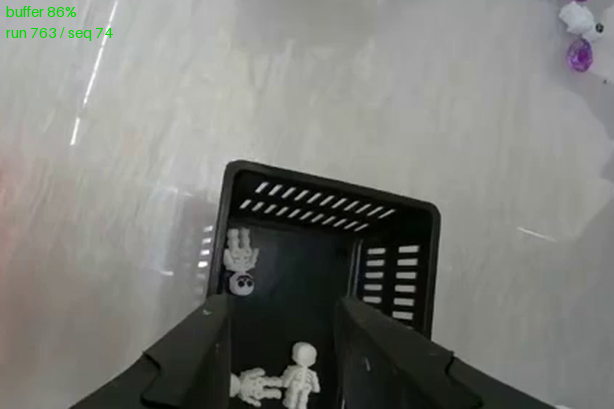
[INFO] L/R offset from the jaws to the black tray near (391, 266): right 7.0 centimetres
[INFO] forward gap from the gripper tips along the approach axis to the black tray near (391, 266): 13.6 centimetres
